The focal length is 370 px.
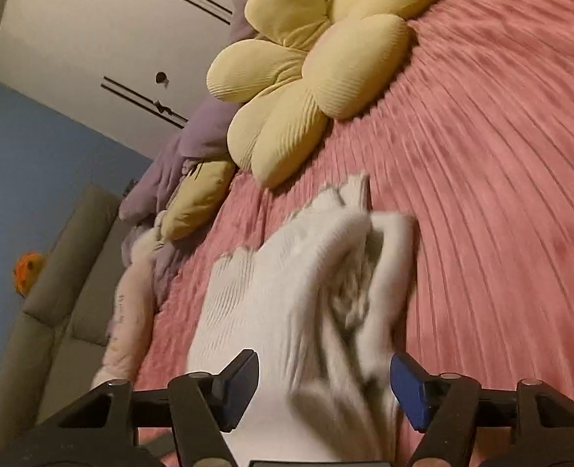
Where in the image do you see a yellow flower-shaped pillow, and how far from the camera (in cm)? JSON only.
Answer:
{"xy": [317, 68], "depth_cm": 46.4}

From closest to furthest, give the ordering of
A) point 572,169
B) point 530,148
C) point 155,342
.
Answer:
point 572,169 → point 530,148 → point 155,342

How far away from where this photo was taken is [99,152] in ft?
8.000

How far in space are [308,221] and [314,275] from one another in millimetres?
108

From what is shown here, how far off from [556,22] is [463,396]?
0.866ft

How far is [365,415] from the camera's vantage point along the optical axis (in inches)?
6.49

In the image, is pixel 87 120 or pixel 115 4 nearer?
pixel 115 4

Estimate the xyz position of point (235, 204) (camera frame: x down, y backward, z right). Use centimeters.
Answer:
(-6.0, -77.1, -10.8)

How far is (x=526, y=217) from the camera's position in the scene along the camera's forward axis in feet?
0.537

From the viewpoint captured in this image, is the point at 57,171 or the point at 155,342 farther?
the point at 57,171

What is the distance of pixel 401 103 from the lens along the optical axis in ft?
1.102

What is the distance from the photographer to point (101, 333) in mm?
1518

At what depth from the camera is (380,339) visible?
198mm

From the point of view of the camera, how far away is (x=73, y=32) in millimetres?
1932

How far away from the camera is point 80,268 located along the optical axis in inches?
66.01

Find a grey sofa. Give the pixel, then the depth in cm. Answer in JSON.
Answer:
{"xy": [69, 273], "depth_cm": 161.5}

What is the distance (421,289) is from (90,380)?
164.0cm

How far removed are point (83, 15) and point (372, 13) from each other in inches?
92.45

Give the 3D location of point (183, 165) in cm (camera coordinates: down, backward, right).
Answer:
(-21.5, -112.0, -32.5)
